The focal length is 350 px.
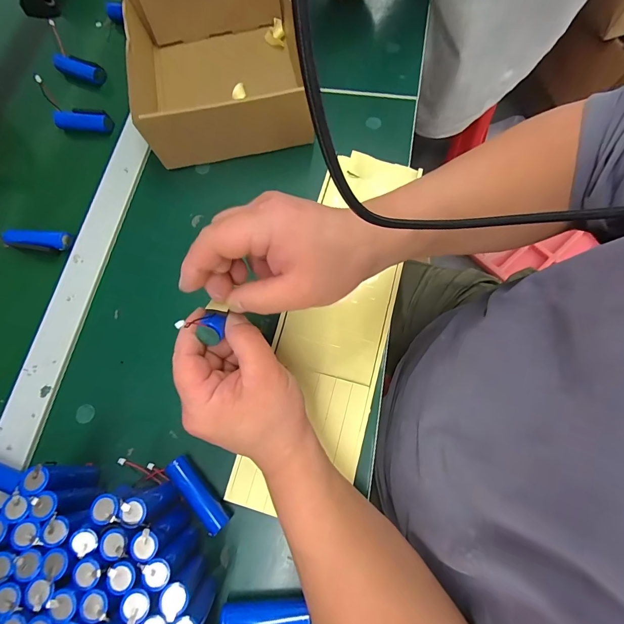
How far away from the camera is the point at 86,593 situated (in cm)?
21.8

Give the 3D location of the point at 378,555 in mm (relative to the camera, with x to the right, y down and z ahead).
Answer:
(43, 158, 225)

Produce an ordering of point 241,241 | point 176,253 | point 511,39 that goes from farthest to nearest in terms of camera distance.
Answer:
point 511,39, point 176,253, point 241,241

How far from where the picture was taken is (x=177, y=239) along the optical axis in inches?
14.26

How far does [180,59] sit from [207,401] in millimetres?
441

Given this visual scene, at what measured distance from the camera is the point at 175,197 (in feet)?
1.239

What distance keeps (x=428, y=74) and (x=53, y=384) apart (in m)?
0.647

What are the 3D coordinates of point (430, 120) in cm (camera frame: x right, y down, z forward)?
(21.5, -34.7, 62.7)

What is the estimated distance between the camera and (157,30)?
42.7 cm

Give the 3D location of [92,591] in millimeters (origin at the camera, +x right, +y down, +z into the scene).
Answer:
(-138, 176, 218)

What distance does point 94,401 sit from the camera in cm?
32.2

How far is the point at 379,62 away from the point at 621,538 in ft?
1.615

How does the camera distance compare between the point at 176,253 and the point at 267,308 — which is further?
the point at 176,253

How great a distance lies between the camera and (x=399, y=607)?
0.691ft

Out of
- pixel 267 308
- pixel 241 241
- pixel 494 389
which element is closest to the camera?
pixel 241 241

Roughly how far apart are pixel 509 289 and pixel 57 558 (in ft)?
1.261

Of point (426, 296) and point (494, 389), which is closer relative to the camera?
point (494, 389)

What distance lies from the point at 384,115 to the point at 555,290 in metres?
0.275

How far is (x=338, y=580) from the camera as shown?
0.714ft

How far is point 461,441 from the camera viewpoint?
0.264 m

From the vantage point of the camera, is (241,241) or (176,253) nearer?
(241,241)

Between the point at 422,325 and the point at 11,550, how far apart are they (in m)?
0.491

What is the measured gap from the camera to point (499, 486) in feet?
0.730
